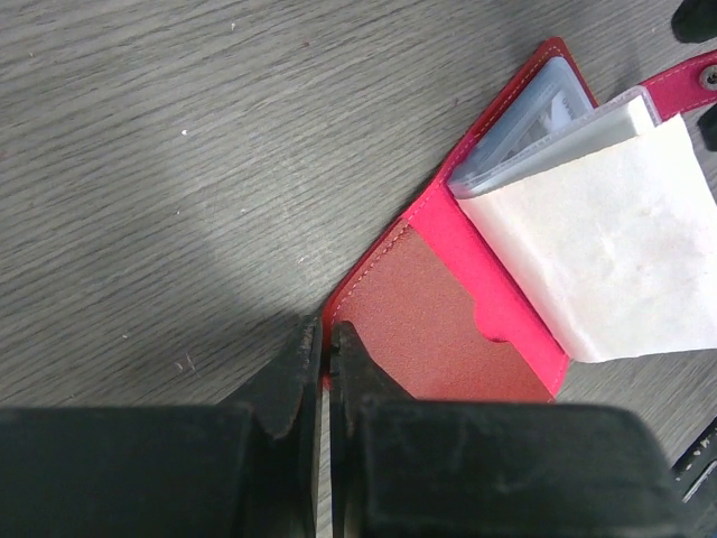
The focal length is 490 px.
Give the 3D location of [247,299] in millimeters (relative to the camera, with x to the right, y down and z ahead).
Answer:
(-33, 9, 140)

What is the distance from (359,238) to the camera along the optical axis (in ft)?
0.515

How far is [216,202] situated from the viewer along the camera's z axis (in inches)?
5.22

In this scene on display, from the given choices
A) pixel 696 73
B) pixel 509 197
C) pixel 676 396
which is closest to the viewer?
pixel 509 197

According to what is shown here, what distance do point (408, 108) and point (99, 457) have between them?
15.1 centimetres

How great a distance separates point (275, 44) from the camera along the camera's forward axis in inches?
5.39

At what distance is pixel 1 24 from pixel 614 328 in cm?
19.9

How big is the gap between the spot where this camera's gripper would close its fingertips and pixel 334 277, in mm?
17

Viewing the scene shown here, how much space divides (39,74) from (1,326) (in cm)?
6.0

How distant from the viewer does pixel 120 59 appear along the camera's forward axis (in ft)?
0.385

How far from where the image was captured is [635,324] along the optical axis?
0.552 feet

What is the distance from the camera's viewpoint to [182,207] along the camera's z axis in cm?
12.8

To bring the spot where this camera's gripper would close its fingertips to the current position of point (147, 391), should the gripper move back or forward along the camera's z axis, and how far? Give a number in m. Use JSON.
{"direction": "back", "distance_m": 0.021}

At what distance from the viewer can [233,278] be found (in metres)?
0.137

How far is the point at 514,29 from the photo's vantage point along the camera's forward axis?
7.18 inches

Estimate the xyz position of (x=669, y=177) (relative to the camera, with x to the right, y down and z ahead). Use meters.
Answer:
(0.083, -0.025, 0.134)

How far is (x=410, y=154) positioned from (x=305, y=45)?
0.048 metres

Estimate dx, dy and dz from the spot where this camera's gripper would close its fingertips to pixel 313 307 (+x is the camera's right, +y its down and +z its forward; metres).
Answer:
(-0.003, -0.007, 0.002)

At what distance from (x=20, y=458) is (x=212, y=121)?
11.4cm

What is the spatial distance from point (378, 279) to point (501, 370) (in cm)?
6.6

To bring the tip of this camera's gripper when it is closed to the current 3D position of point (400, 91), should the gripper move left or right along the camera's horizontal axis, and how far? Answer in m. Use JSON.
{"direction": "right", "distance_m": 0.025}

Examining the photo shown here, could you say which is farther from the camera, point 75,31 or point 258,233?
point 258,233

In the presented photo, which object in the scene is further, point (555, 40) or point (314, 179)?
point (555, 40)

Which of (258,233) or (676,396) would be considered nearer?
(258,233)

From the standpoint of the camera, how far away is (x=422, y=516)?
0.030 m

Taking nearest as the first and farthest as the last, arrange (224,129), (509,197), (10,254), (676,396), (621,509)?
(621,509) → (10,254) → (224,129) → (509,197) → (676,396)

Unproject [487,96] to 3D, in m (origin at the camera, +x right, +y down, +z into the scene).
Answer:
(0.047, -0.063, 0.179)
